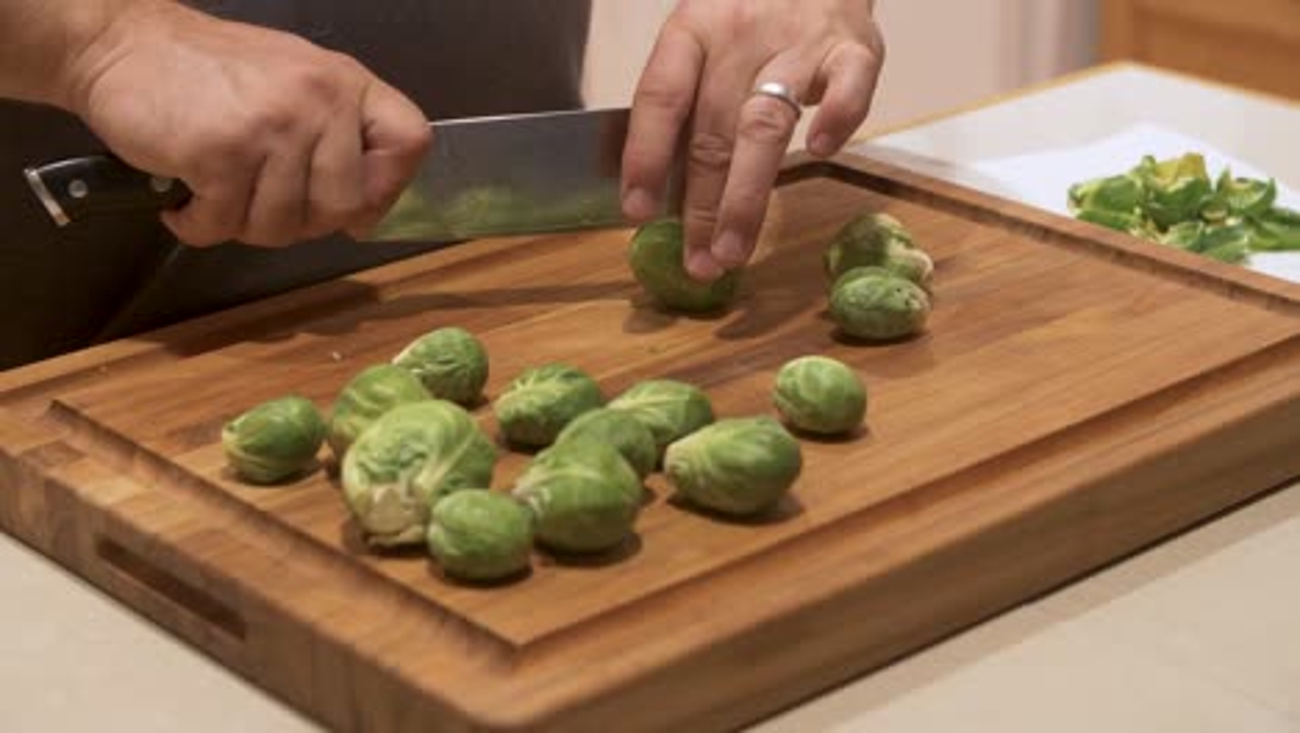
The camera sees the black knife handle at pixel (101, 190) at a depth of 1.50 metres.
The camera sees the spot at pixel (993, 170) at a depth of 1.74 metres.
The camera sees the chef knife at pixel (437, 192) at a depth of 1.55 metres.
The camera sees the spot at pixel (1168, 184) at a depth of 1.69 metres.
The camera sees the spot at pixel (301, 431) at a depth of 1.37 metres.
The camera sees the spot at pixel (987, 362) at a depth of 1.47 metres.
